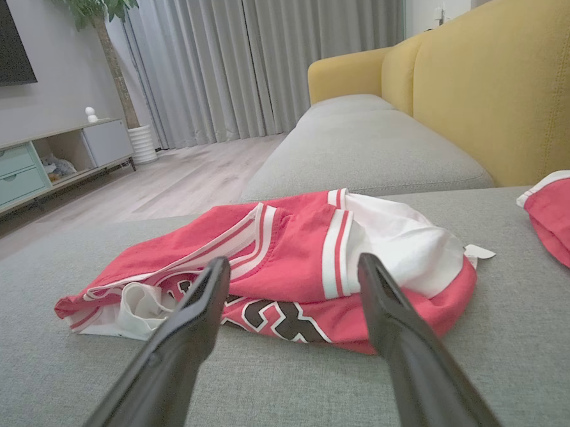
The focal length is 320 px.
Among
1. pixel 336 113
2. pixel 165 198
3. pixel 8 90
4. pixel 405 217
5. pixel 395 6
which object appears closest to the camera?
pixel 405 217

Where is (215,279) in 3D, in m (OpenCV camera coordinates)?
(-0.020, 0.019, 0.091)

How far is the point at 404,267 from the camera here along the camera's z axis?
22.6 centimetres

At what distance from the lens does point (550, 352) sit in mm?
191

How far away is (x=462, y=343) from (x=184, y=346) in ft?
0.69

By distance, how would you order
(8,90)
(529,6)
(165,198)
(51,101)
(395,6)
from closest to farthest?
(529,6) < (165,198) < (8,90) < (51,101) < (395,6)

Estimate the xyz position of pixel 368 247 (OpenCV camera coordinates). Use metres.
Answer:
(0.067, 0.028, 0.251)

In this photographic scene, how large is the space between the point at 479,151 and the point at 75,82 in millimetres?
3399

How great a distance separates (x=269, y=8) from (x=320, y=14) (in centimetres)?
53.0

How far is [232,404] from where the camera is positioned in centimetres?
20.0

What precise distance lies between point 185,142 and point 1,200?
235.4 centimetres

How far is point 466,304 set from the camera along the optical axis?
0.22 metres

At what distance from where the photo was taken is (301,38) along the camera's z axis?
11.390 feet

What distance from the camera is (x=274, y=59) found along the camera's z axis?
11.741 ft

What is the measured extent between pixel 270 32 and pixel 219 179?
81.36 inches

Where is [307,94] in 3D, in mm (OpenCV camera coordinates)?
(256, -1332, 3674)

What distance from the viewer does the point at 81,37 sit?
120.85 inches

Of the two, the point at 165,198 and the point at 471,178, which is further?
the point at 165,198

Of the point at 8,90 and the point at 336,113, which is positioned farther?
the point at 8,90

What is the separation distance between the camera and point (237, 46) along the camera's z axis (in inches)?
141.12

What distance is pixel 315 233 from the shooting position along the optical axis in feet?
0.82

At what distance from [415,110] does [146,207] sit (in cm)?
160.8

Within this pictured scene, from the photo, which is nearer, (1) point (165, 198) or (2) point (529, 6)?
(2) point (529, 6)
